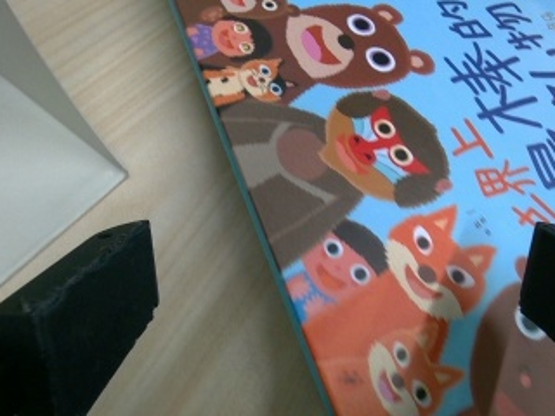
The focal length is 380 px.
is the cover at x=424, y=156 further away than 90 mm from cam Yes.
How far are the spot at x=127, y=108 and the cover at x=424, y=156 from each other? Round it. 11 cm.
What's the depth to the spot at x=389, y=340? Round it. 9 cm.
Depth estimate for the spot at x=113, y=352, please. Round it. 7 cm.
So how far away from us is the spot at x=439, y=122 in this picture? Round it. 13 cm.
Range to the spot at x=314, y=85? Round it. 13 cm.
